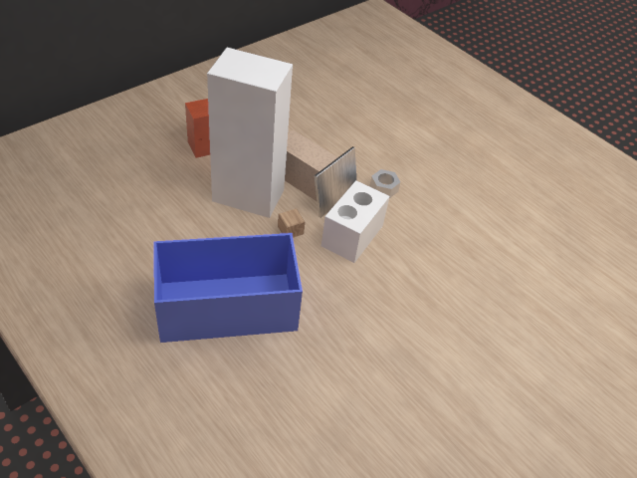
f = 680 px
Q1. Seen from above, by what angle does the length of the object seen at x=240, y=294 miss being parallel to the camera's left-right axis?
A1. 9°

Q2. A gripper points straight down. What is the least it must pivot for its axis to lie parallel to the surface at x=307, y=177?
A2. 0°

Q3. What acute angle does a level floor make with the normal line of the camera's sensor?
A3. 48°

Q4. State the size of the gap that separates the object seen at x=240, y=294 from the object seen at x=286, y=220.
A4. 59 mm

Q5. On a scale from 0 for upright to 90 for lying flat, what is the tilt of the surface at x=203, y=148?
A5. 0°

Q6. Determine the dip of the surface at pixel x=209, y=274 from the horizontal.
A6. 89°

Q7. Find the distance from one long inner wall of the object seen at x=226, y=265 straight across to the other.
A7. 86 mm

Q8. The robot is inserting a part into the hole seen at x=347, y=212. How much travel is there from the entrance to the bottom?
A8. 22 mm

